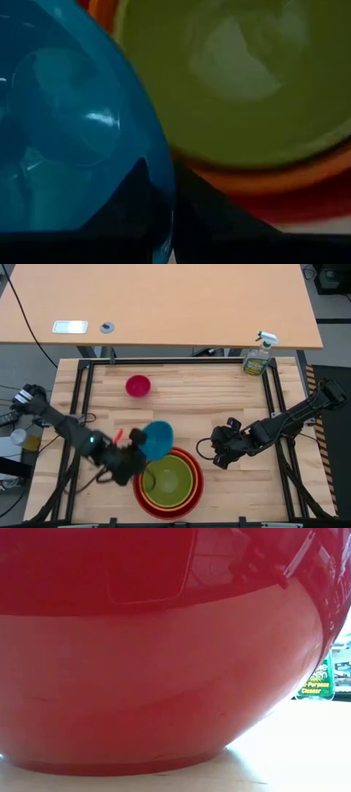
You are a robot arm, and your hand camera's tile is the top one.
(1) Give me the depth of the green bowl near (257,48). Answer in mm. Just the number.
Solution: 226
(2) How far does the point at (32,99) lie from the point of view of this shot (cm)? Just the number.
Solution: 14.0
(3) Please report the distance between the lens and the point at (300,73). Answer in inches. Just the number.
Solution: 8.4
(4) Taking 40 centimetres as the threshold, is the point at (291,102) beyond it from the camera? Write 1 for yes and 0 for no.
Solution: 0
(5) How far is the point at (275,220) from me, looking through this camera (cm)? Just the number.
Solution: 17.4
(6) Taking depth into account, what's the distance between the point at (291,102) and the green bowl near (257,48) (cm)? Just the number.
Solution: 4.9
